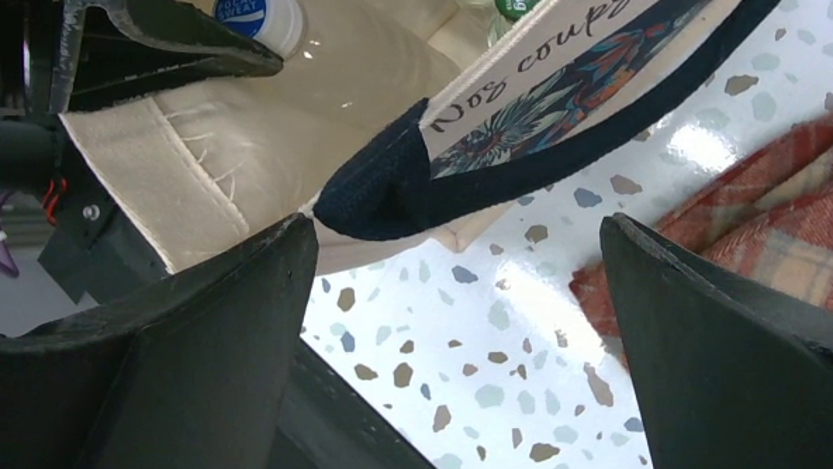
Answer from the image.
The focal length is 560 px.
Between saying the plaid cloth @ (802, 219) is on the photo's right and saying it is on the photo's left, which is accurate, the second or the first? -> the first
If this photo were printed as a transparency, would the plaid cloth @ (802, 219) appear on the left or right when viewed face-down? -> left
